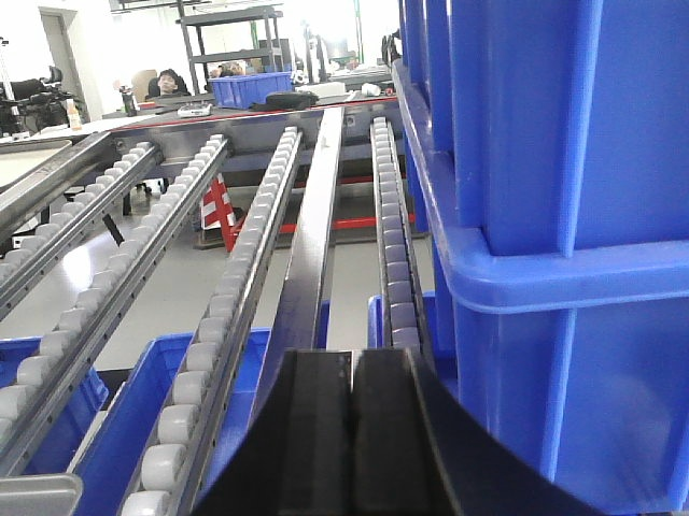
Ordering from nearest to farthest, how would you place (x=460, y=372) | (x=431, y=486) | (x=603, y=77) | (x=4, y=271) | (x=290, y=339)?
(x=431, y=486) < (x=603, y=77) < (x=460, y=372) < (x=290, y=339) < (x=4, y=271)

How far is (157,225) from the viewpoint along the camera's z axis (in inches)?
29.43

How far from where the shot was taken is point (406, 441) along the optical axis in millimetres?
86

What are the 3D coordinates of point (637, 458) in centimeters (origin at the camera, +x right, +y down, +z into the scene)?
(14.9, 11.2, 27.3)

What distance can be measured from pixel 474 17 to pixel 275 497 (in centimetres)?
19.7

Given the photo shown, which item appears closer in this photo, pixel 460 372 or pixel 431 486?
pixel 431 486

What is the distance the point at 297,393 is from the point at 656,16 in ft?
0.592

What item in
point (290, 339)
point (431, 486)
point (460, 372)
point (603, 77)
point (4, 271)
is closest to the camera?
point (431, 486)

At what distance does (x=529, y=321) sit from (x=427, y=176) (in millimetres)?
119

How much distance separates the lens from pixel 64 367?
499 millimetres

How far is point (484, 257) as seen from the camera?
0.220 metres

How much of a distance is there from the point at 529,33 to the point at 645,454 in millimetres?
217

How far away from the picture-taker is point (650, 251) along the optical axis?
0.702 feet

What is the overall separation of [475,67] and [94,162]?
0.991m

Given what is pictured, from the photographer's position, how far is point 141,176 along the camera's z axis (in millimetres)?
1026

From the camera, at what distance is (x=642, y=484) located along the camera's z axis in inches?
11.03

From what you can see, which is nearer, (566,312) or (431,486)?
(431,486)

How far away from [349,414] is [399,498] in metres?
0.021

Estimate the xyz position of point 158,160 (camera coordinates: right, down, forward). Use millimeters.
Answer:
(-384, -165, 1104)

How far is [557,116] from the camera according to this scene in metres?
0.205

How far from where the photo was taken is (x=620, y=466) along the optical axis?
27.7cm

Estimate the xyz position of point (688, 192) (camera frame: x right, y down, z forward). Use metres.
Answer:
(0.129, -0.018, 0.202)

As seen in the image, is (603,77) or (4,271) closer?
(603,77)
